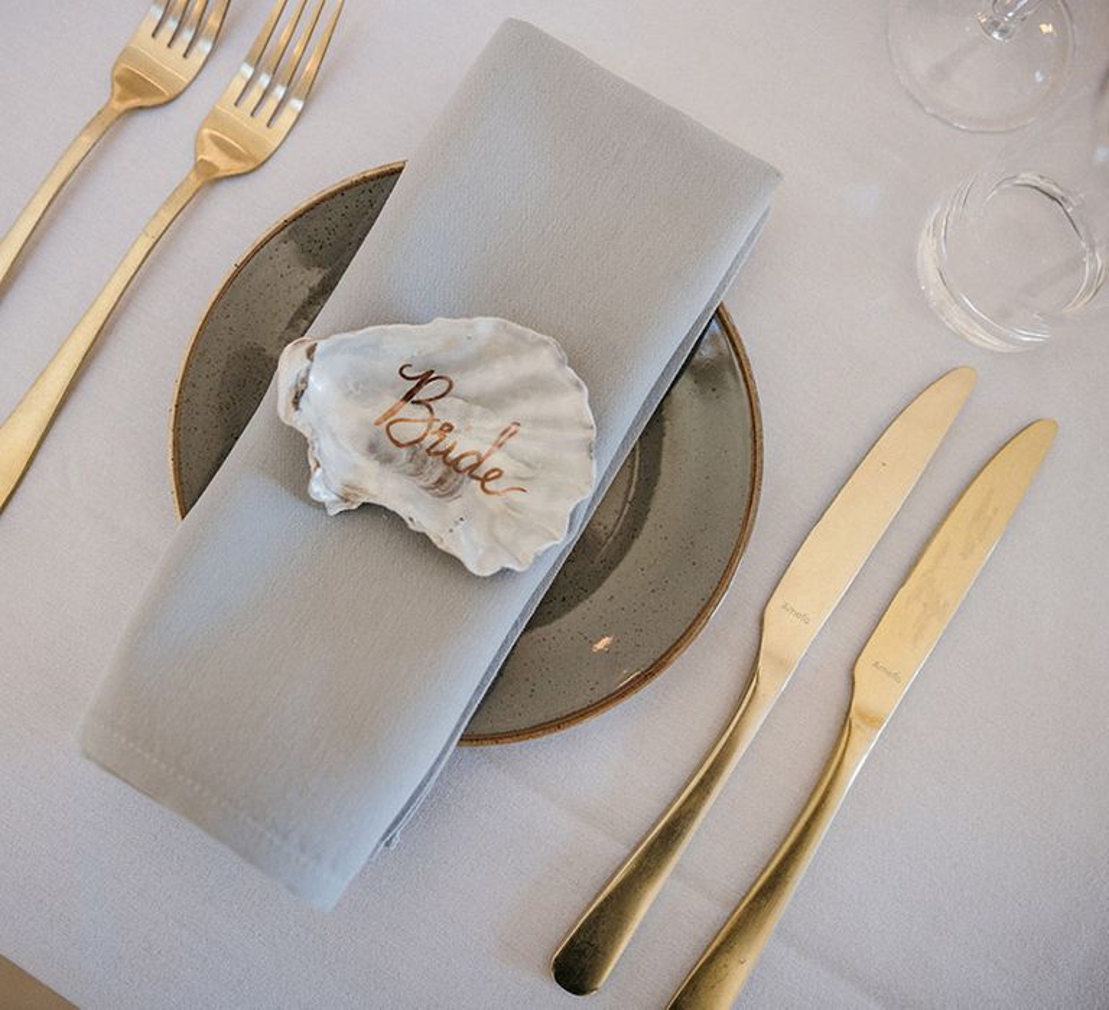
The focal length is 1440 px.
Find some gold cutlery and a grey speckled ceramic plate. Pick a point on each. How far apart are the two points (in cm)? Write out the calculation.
Gold cutlery: pixel (768, 671), depth: about 46.4 cm
Grey speckled ceramic plate: pixel (617, 550), depth: about 45.6 cm
Difference across the image: about 6.3 cm
Depth difference = 46.4 - 45.6 = 0.8 cm
Straight-line distance = sqrt(difference across the image^2 + depth difference^2) = sqrt(6.3^2 + 0.8^2) = 6.4 cm
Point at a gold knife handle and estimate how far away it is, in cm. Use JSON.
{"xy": [656, 856], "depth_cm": 45.6}
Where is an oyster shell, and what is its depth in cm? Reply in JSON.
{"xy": [445, 433], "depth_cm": 41.0}
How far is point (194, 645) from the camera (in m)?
0.408
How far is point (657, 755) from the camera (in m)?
0.466
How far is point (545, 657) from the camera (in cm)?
44.7
